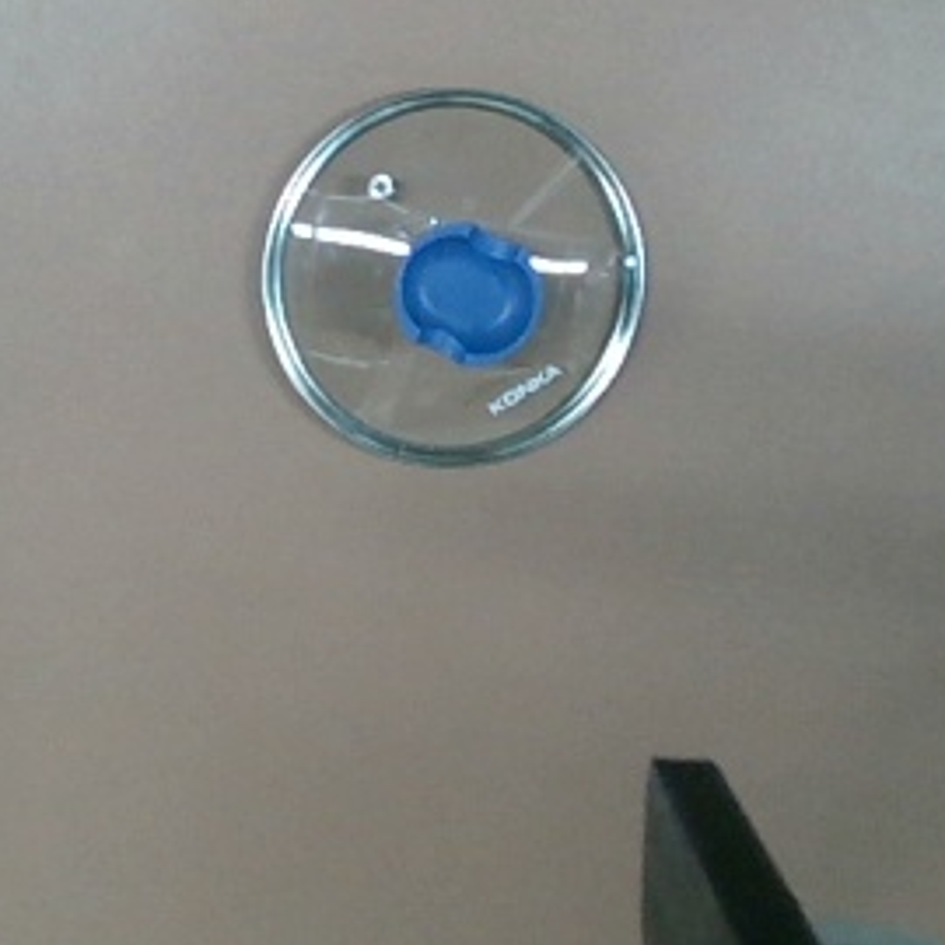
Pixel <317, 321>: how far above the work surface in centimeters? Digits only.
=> 0.0
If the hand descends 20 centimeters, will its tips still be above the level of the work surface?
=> yes
